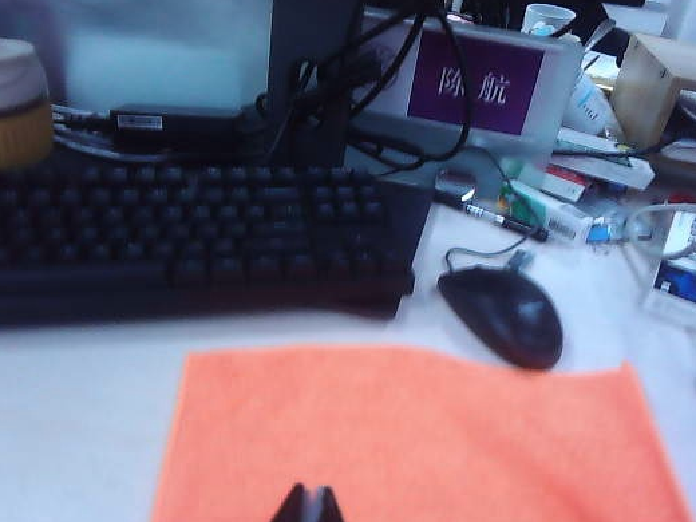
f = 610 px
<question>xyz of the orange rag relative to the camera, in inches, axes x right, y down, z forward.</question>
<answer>[1.9, 4.7, 13.4]</answer>
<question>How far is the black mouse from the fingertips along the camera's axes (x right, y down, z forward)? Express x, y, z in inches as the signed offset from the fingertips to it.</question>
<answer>[4.0, 0.1, 12.6]</answer>
